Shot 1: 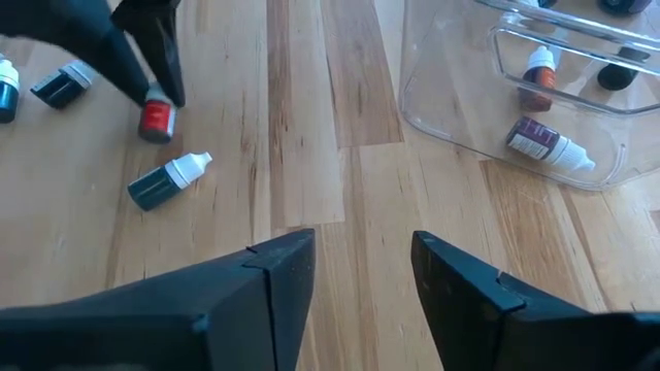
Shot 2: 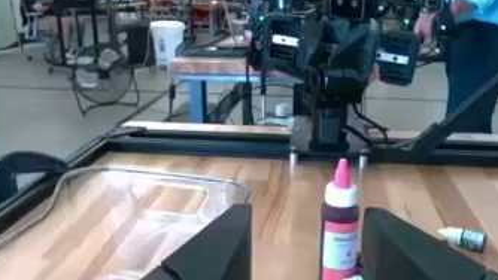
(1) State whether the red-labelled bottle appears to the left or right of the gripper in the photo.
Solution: Right
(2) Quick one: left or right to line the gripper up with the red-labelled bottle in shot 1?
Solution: Left
